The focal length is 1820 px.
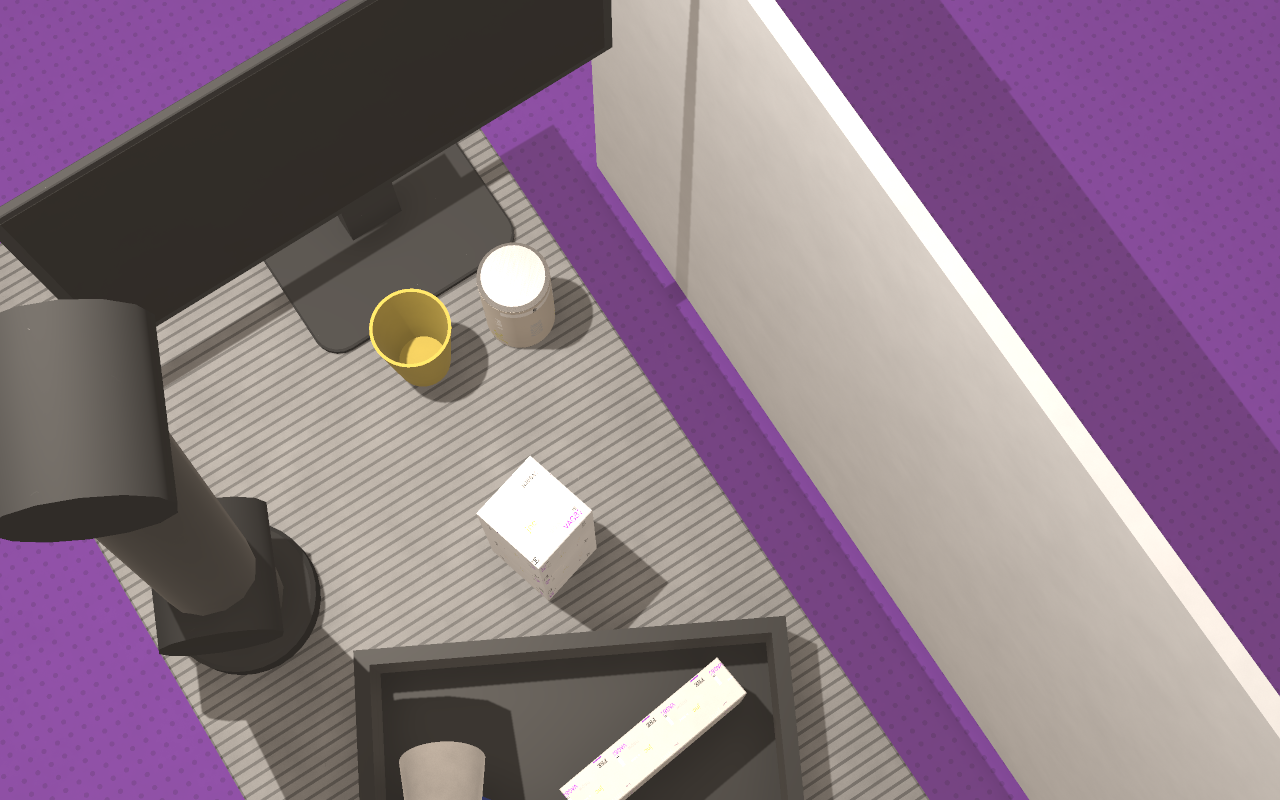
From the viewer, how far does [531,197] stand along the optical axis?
2554mm

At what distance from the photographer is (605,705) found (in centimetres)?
164.8

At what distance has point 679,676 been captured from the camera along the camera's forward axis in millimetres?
1655

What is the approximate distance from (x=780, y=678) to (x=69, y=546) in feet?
4.01

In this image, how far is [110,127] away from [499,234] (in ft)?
3.46

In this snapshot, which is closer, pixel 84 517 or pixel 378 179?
pixel 84 517

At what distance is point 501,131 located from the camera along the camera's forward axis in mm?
2579

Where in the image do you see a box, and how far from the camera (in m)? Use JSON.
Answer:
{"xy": [658, 737], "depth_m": 1.550}

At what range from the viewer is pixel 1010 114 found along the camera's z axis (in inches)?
101.89

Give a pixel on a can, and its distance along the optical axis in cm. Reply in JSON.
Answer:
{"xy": [516, 294], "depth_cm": 162.1}

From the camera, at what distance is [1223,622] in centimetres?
144.0

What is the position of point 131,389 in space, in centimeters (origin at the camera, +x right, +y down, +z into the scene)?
(-28.3, -0.6, 101.0)

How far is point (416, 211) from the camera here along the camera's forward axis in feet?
5.77

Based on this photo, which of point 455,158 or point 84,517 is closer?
point 84,517

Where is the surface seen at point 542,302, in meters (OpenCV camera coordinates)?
(-0.088, -0.088, 1.635)

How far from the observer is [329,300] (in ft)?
5.70

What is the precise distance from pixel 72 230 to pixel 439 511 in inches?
18.18

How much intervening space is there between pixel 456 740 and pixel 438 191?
0.53 meters

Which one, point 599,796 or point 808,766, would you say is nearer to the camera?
point 599,796
